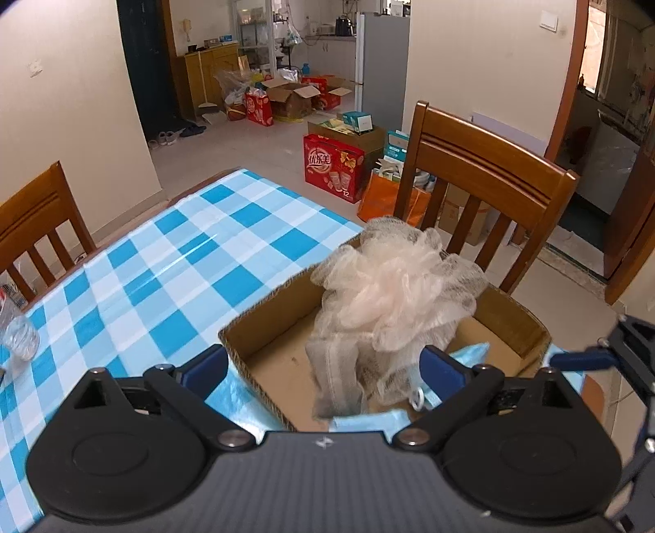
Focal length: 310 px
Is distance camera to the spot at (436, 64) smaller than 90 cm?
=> No.
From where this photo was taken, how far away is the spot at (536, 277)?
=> The distance from the camera to the spot at (536, 277) is 142 cm.
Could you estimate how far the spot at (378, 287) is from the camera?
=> From where the picture was taken, the spot at (378, 287) is about 27 cm away.
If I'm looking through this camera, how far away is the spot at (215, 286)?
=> The distance from the camera to the spot at (215, 286) comes out to 42 cm.
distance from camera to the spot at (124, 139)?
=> From the viewpoint of this photo, the spot at (124, 139) is 151 cm away.
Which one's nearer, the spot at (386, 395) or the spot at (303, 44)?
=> Comparing the spot at (386, 395) with the spot at (303, 44), the nearer to the camera is the spot at (386, 395).
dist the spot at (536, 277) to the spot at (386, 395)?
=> The straight-line distance between the spot at (536, 277) and the spot at (386, 395) is 162 cm.
